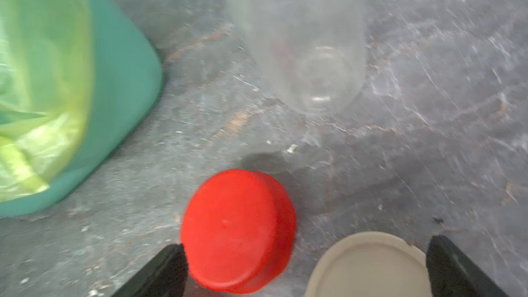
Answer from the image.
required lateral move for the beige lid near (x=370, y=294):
Right.
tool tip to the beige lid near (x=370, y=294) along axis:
2.8 centimetres.
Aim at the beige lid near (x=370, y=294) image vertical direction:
Down.
